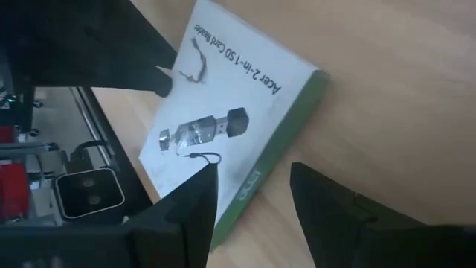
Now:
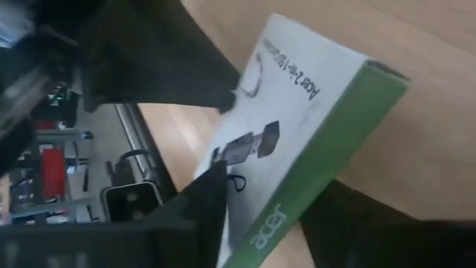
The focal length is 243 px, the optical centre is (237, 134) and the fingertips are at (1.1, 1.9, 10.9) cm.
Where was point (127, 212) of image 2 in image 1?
[83, 198]
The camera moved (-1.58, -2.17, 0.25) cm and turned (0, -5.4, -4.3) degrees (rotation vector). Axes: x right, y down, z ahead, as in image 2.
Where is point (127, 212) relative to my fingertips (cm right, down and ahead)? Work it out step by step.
In image 1: (83, 198)
Lens distortion: small
Without the rotation = (83, 198) rotated by (0, 5.4, 4.3) degrees = (109, 184)
Shift in y = 184 − 212 = -28 px
Pixels from centre = 184 − 134 = 50 px
Depth = (focal length × move down − pixels from centre × move ahead) / shift = (243 × (-2.17) − 50 × 0.25) / (-28) = (-527.31 − 12.5) / (-28) = -539.81 / (-28) = 19.3 cm
Right of the camera = (x − centre x) × depth / focal length = (127 − 237) × 19.3 / 243 = -8.7 cm
Down from the camera = (y − centre y) × depth / focal length = (212 − 134) × 19.3 / 243 = 6.2 cm
From the fingertips = (right, down, depth) − fingertips = (-8.7, 6.2, 19.3) − (1.1, 1.9, 10.9) = (-9.8, 4.3, 8.4) cm
Between the fingers? no
